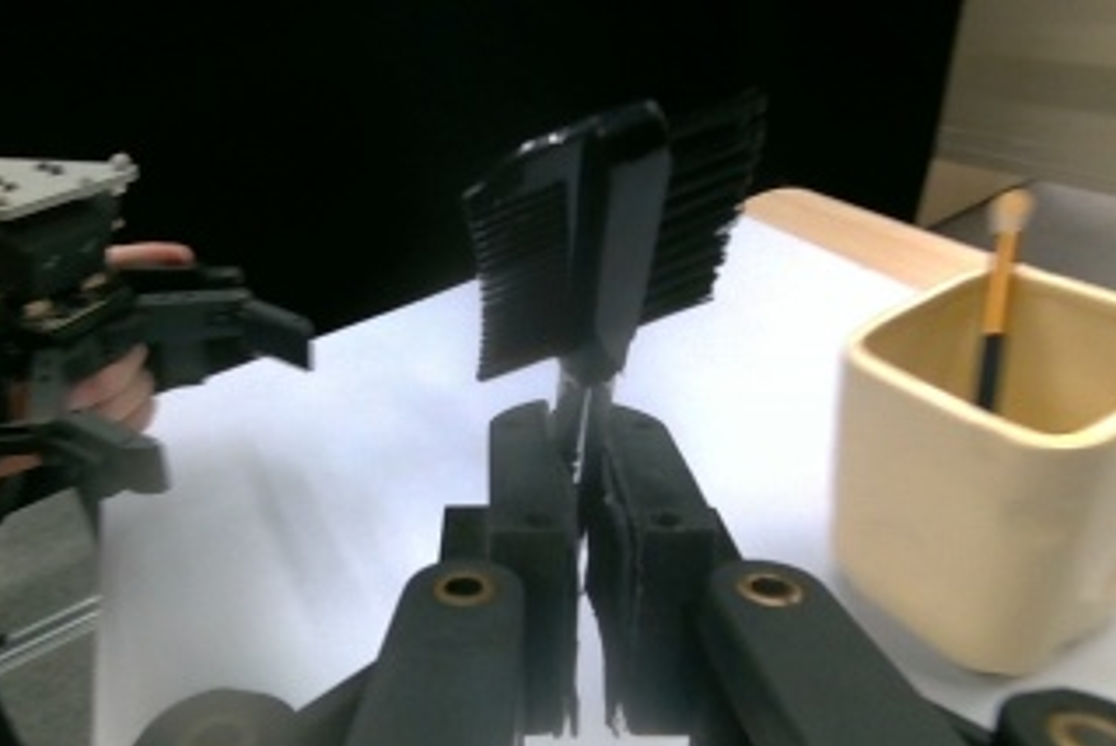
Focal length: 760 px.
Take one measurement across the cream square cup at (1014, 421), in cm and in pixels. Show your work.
Physical span ~ 12.9 cm
Edges: (927, 640), (1070, 282)
Apparent span = sqrt((1070 - 927)**2 + (640 - 282)**2) = 386 px
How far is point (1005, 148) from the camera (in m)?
1.417
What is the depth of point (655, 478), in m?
0.085
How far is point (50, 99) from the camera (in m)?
0.653
